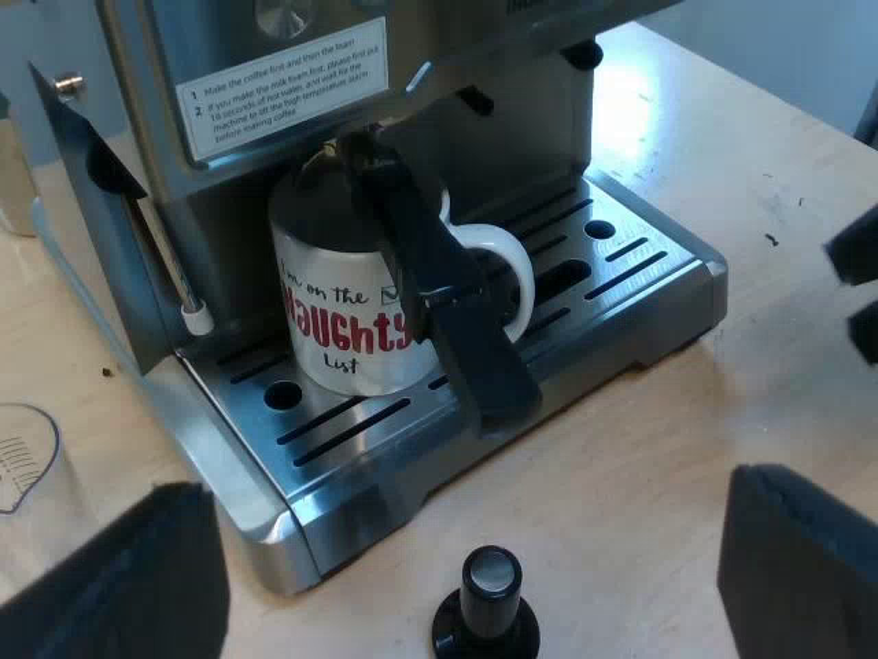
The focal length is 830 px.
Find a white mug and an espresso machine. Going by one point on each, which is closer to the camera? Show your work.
White mug: at (354, 346), depth ≈ 38.6 cm
Espresso machine: at (162, 113), depth ≈ 22.7 cm
Depths: 22.7 < 38.6
Closer to the camera: espresso machine
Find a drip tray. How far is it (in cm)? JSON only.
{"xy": [629, 291], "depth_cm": 47.3}
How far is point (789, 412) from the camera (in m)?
0.49
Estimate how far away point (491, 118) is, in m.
0.47
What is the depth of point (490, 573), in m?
0.34
